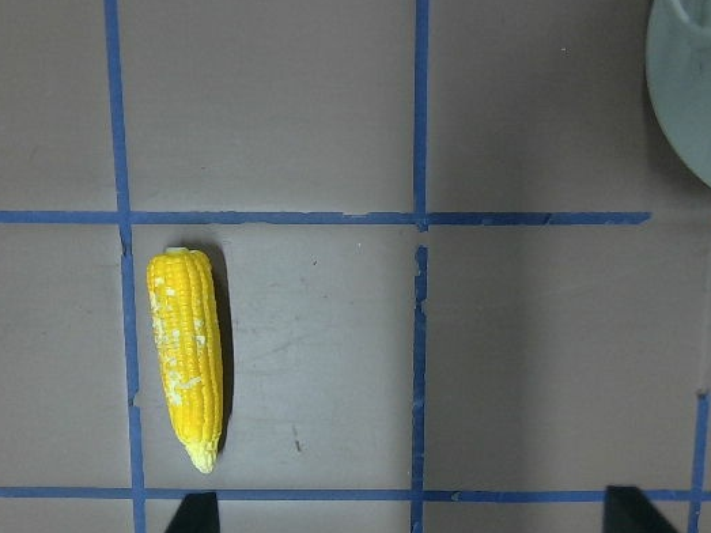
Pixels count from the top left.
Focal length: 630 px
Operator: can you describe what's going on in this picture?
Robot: it's a view looking down at a grey surface marked into a grid with blue lines. a yellow ear of corn lies in one of the squares on the left, and part of a pale, rounded object pokes in at the top right. two dark tips, probably the gripper's fingers, show at the bottom edge.
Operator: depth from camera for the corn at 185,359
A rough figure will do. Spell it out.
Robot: Forty-eight centimetres.
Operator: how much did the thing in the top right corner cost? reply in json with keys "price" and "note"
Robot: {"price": null, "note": "can't tell the price from a photo"}
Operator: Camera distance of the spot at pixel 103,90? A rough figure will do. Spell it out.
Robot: Forty-nine centimetres.
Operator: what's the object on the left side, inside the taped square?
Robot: it's a yellow ear of corn, possibly a toy one.
